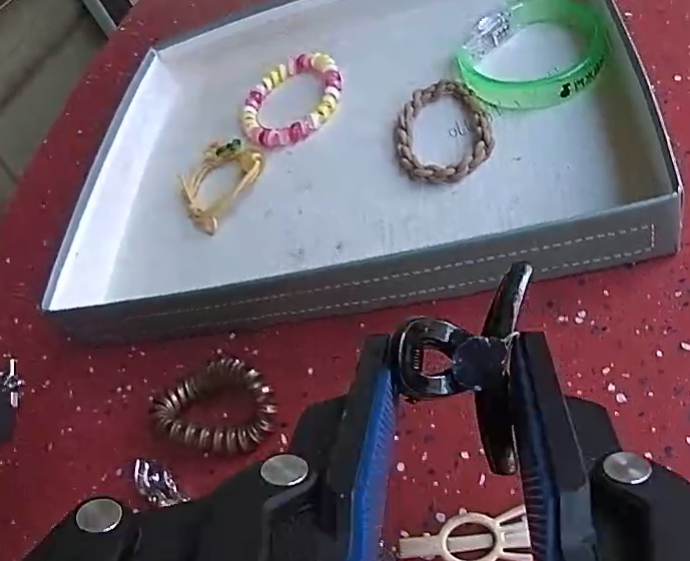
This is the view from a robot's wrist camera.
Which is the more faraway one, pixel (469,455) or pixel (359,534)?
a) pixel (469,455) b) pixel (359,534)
a
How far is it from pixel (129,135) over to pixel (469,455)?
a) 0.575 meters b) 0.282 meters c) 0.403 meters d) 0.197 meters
b
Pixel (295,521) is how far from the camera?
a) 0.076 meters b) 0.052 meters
a
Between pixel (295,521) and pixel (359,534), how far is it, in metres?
0.009 meters
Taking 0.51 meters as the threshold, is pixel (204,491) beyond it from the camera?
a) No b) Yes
a
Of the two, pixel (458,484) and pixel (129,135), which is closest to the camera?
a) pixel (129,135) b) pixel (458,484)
b
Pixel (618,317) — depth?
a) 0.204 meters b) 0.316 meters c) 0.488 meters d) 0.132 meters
a
